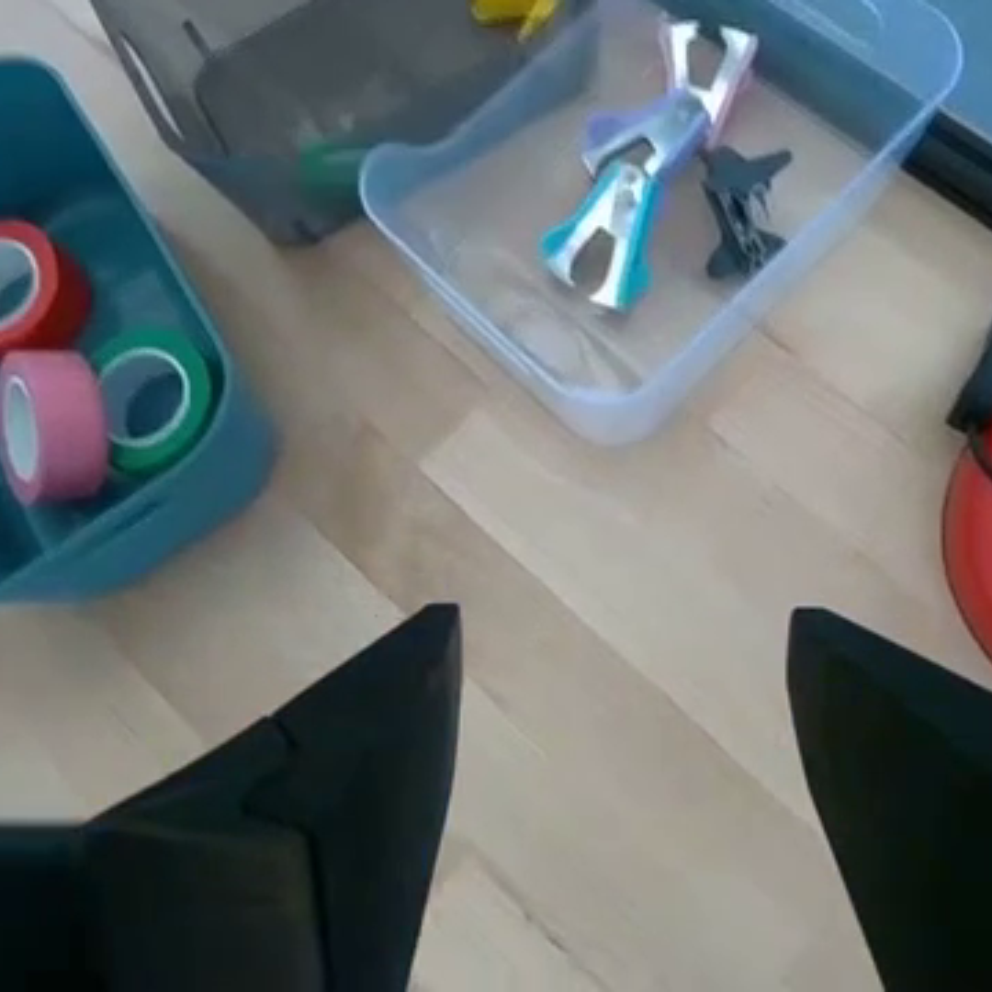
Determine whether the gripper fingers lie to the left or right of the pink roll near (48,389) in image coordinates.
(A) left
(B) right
(B) right

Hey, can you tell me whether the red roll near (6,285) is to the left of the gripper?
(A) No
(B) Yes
(B) Yes

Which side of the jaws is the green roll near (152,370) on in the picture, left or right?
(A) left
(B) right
(A) left

